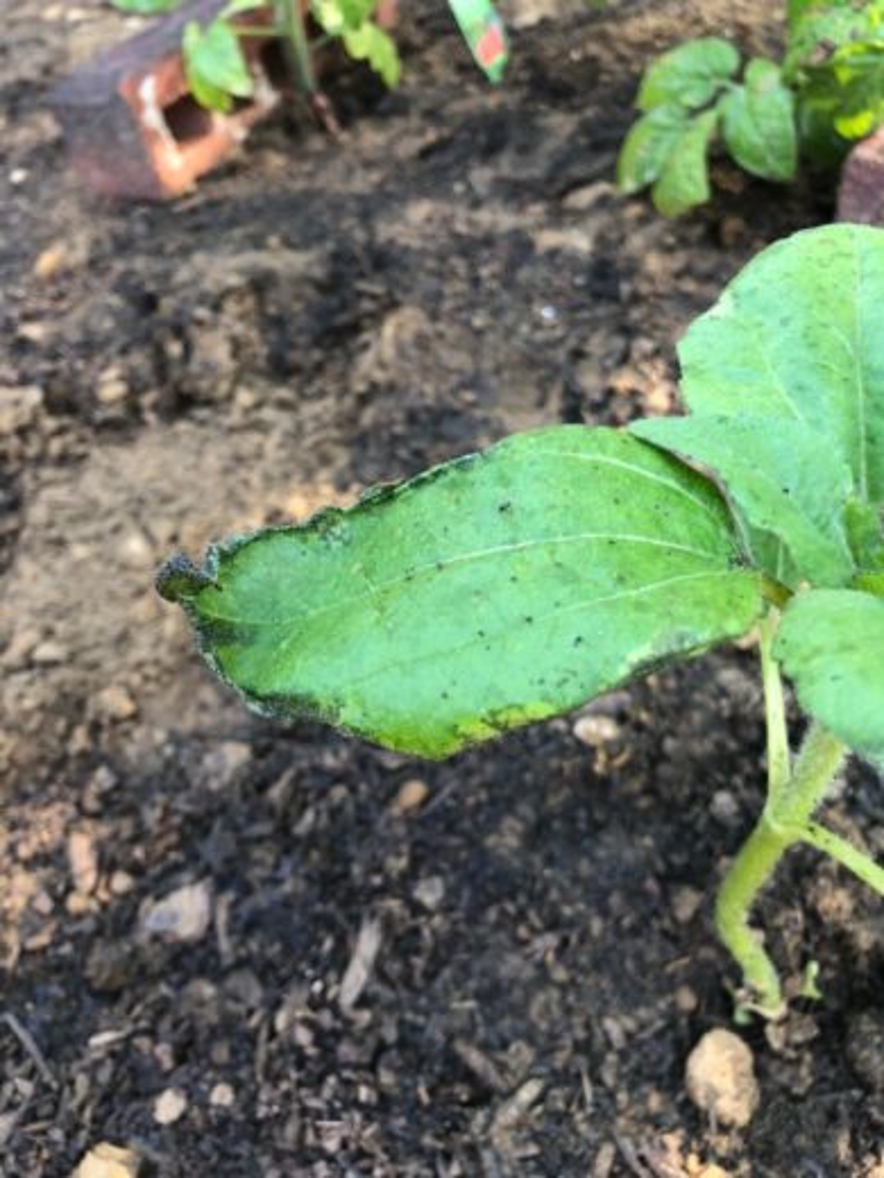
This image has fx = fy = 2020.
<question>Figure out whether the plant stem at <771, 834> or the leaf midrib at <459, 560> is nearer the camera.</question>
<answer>The leaf midrib.</answer>
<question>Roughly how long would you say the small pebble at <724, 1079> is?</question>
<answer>Approx. 0.8 inches.</answer>
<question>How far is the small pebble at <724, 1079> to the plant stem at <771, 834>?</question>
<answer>Approx. 2.4 inches.</answer>
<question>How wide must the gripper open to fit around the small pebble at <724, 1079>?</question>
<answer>Approx. 0.5 inches.</answer>
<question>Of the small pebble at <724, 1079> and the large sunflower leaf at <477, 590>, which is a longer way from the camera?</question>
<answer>The small pebble.</answer>
